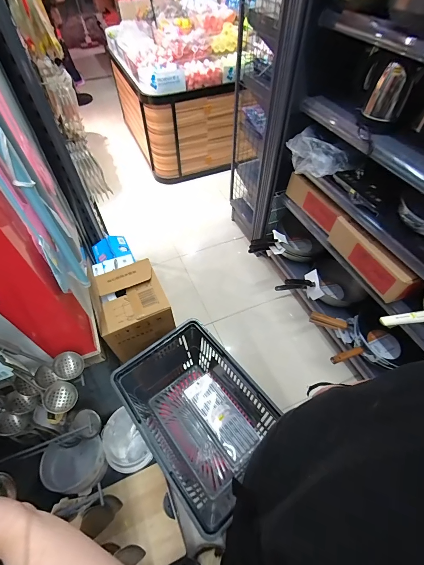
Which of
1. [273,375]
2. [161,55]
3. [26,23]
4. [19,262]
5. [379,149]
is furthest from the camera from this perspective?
[161,55]

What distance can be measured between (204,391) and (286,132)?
49.77 inches

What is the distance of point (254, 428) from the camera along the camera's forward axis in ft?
2.970

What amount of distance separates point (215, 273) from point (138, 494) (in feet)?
4.342

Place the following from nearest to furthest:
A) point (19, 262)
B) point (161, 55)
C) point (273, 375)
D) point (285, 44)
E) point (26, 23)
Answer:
point (19, 262) → point (26, 23) → point (285, 44) → point (273, 375) → point (161, 55)

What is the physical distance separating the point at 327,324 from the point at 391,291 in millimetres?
355

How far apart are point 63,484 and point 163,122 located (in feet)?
8.070

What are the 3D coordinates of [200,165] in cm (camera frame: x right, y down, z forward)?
(-11.8, -112.5, 273.2)

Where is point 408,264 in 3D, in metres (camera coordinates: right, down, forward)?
(0.733, -0.065, 1.076)

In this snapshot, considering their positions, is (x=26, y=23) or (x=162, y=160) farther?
(x=162, y=160)

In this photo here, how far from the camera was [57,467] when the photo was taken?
1007 mm

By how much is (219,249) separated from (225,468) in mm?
1458

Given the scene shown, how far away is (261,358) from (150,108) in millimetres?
2044

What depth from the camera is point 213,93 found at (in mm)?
2219

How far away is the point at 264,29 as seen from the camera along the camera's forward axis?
128.1cm

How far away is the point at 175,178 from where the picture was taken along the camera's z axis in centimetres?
272.9

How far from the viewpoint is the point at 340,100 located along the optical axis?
1.287m

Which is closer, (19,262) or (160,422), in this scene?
(19,262)

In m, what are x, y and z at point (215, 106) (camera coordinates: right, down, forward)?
(0.018, -1.422, 2.302)

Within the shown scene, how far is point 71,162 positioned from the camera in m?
1.123

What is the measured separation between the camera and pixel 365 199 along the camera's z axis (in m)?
1.146

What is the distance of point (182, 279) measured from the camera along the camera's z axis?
1962 millimetres

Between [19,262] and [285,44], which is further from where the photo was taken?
[285,44]
